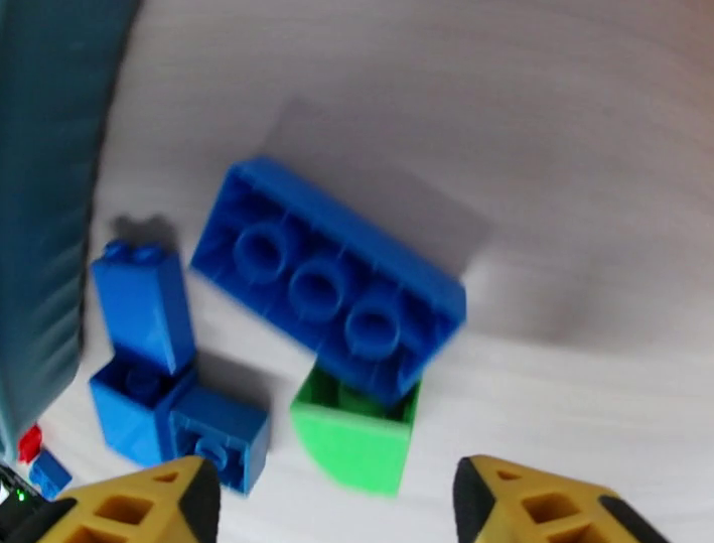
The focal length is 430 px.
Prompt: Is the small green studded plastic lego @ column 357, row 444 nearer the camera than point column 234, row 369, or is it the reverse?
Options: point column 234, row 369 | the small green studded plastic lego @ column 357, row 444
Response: the small green studded plastic lego @ column 357, row 444

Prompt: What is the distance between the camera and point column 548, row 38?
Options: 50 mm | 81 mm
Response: 81 mm

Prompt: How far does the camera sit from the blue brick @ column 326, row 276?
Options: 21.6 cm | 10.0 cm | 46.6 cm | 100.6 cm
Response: 10.0 cm

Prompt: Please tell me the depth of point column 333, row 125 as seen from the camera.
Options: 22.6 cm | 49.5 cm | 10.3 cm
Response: 10.3 cm

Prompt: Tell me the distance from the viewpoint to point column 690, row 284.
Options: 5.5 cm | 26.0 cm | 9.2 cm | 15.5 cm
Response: 9.2 cm

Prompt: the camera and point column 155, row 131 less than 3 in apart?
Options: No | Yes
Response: No

